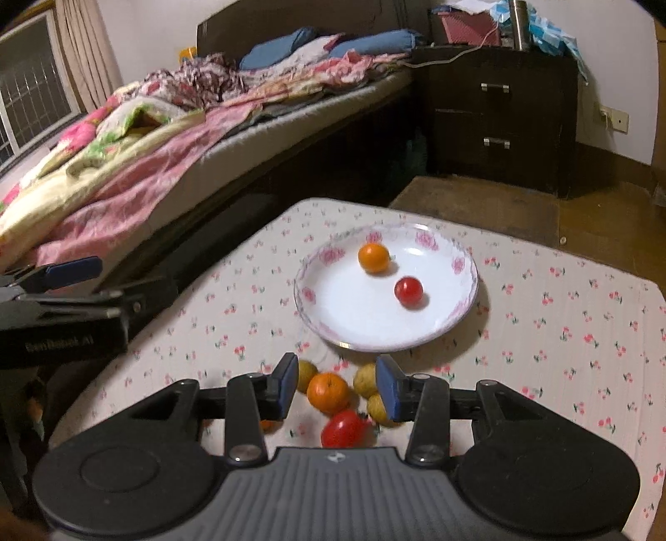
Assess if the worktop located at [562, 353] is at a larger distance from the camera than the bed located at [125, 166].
No

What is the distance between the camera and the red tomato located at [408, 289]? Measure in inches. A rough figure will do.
12 inches

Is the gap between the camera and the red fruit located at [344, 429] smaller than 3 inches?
No

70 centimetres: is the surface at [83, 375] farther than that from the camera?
No

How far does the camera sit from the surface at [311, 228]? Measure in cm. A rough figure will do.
46 centimetres

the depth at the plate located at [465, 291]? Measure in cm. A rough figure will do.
28 centimetres

